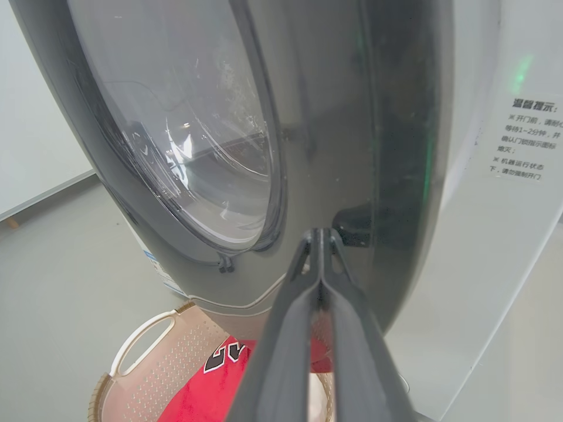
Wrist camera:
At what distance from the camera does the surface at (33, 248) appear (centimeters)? From the viewpoint of this photo, the surface at (33, 248) is 91.3 cm away.
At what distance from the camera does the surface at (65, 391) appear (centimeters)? From the viewpoint of this photo, the surface at (65, 391) is 50.8 cm away.
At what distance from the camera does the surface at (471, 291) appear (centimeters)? From the viewpoint of this photo, the surface at (471, 291) is 22.1 cm away.
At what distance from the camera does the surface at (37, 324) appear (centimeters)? From the viewpoint of this photo, the surface at (37, 324) is 65.1 cm away.
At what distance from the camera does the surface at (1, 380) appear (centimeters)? From the viewpoint of this photo, the surface at (1, 380) is 54.2 cm away.
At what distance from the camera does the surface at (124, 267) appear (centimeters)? From the viewpoint of this photo, the surface at (124, 267) is 77.7 cm away.
